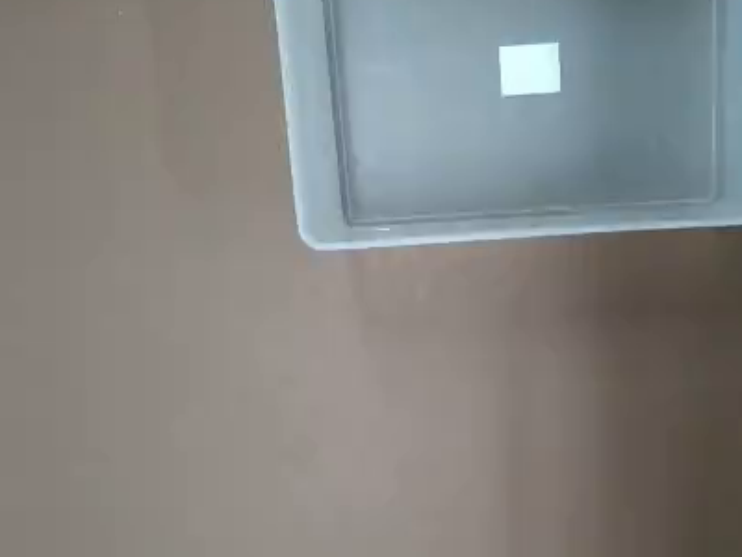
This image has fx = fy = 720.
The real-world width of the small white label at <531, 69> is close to 45 mm.
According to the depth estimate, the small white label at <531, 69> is 548 mm from the camera.
